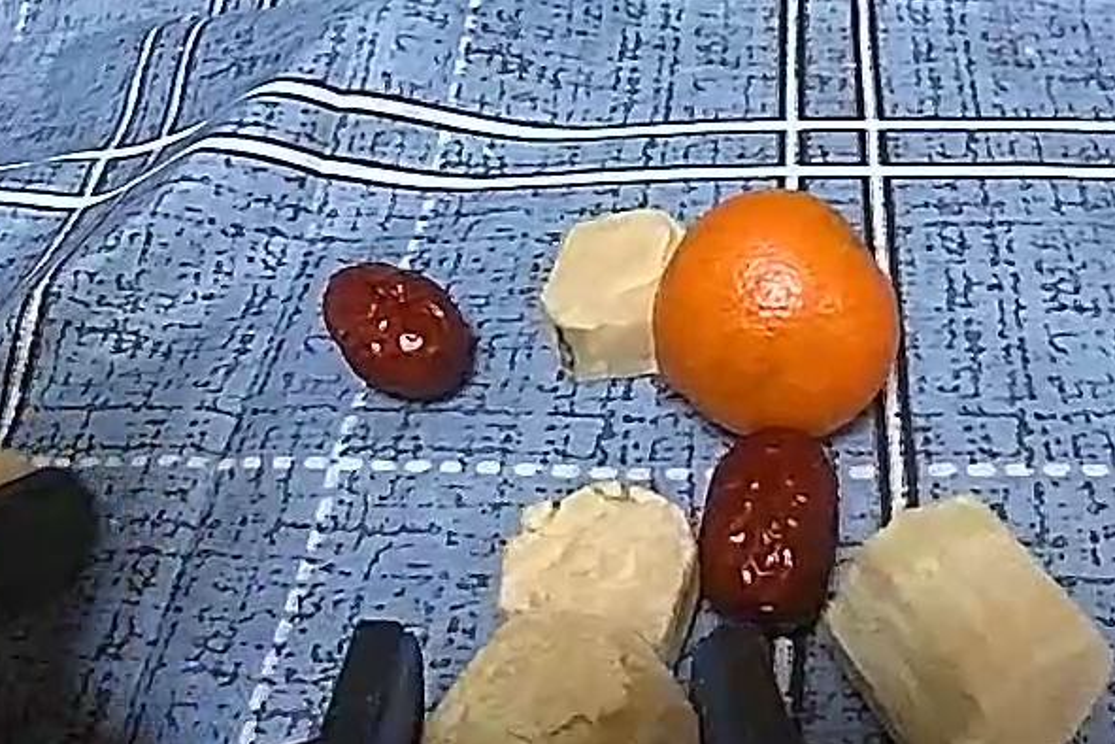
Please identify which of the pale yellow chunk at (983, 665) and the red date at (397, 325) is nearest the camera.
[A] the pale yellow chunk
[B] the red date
A
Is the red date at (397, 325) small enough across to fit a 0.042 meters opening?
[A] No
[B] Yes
B
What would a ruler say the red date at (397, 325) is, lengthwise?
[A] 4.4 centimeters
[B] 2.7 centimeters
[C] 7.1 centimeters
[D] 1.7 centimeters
B
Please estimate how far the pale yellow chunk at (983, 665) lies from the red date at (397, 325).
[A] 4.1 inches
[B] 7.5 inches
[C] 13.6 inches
A
